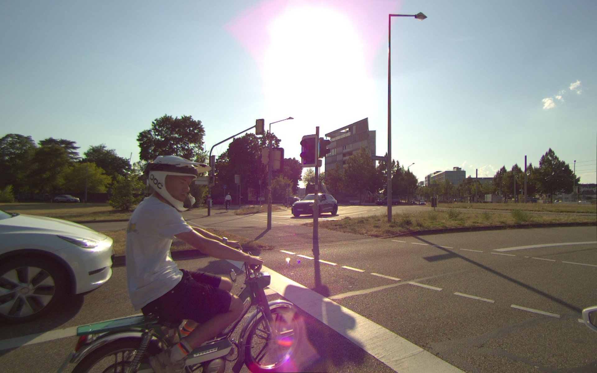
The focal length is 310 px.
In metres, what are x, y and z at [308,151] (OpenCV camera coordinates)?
(0.24, -1.11, 9.57)

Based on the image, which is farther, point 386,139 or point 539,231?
point 386,139

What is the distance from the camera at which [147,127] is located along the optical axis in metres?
68.3

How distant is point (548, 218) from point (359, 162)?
187 feet

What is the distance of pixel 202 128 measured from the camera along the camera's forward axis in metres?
75.0

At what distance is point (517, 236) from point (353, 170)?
198 feet

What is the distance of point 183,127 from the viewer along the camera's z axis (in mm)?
68018

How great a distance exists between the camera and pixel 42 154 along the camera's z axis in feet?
224

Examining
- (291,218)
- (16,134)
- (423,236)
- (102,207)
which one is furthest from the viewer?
(16,134)

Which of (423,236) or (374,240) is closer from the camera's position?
(374,240)

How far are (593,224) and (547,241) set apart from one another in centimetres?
784

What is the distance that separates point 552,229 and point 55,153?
85744 millimetres

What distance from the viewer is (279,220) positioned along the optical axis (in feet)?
50.1

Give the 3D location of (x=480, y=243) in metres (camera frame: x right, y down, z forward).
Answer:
(5.10, 1.50, 8.71)

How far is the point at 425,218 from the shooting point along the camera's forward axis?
13956mm

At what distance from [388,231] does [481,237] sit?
113 inches

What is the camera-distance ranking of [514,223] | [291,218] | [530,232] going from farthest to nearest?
1. [291,218]
2. [514,223]
3. [530,232]

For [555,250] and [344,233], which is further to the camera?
[344,233]

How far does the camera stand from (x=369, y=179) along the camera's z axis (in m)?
70.7

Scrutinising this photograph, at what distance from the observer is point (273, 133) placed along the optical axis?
68.6 m

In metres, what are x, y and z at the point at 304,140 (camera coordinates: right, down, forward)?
(0.13, -1.47, 9.64)

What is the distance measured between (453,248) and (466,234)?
306cm

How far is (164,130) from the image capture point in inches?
2660
